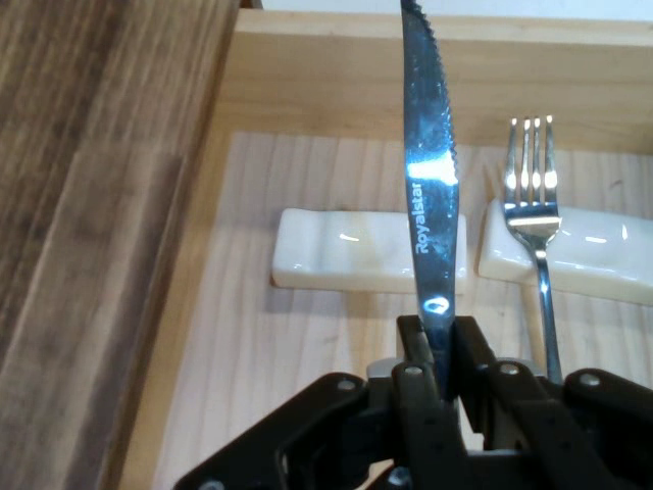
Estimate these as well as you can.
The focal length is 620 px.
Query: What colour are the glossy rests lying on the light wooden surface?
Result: The glossy rests are white.
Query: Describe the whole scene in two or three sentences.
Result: A black gripper holds a shiny knife marked "Royalstar" upright over a light wooden tray or drawer. Inside are two glossy white rests, with a metal fork lying across the right one. A darker brown wooden surface runs along the left side.
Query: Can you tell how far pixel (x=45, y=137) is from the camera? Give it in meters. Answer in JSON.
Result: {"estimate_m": 0.273}
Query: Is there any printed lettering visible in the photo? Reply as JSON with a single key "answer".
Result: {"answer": "yes"}
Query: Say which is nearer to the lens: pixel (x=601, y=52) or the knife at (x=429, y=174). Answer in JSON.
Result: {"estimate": "knife at (x=429, y=174)"}
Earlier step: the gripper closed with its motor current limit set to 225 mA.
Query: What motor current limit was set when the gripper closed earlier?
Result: 225 mA
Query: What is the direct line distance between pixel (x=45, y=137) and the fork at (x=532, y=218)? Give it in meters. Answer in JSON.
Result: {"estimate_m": 0.238}
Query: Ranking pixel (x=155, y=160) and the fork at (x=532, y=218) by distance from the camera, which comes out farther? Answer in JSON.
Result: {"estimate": "fork at (x=532, y=218)"}
